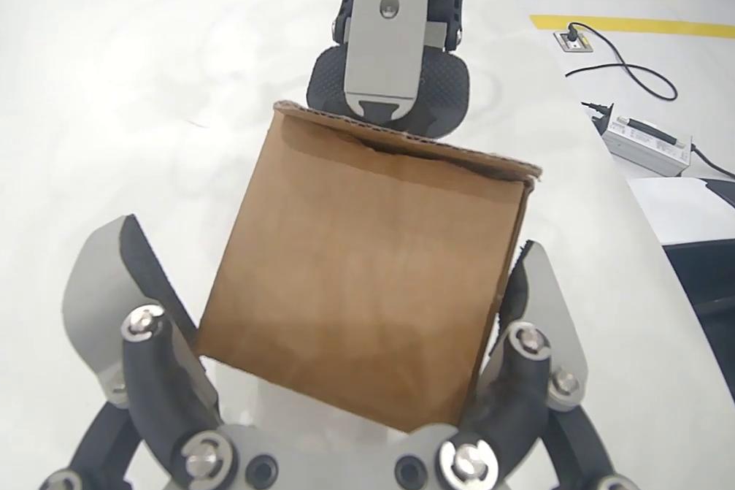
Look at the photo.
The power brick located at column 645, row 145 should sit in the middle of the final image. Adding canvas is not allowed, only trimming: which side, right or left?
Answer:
left
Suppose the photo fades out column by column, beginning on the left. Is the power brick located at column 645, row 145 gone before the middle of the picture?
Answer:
no
